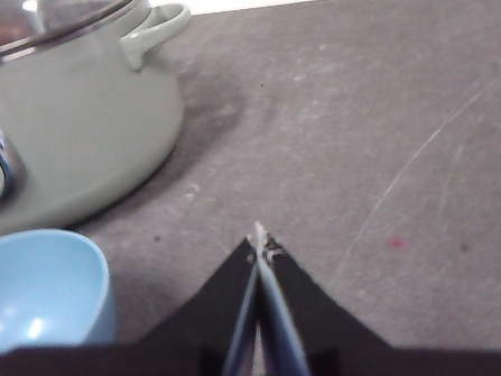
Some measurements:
Sideways, where's the bowl located at <28, 287> compared to the fingertips? -> Close to 13.1 cm to the left.
How far in front of the tool tip does the bowl located at <28, 287> sit along the tool axis, ignoring sideways offset? -> Roughly 12.5 cm ahead of the tips.
How far above or below the gripper's pointing line does the bowl located at <28, 287> sit in the in-hand camera? -> 10.4 cm down in the wrist view.
